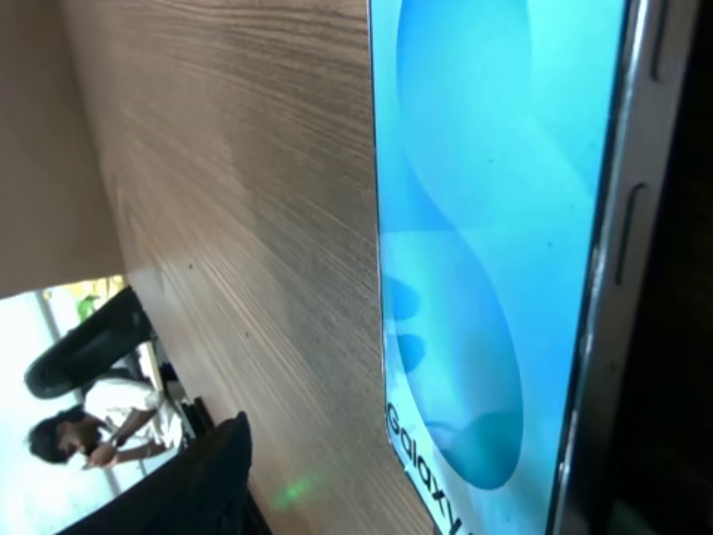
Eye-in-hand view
[request] What's the distance from my viewpoint to the surface at 378,80, in cm? Number only.
[reply] 9.5
[request] How much further from the camera does the surface at 55,223 appear to be than the surface at 222,436, in cm? Number only.
[reply] 64.8
[request] Tell me: the surface at 532,292 or the surface at 89,199, which is nearer the camera?
[reply] surface at 532,292
[request] Which is the more distant of the surface at 92,167 and the surface at 262,180?
[reply] surface at 92,167
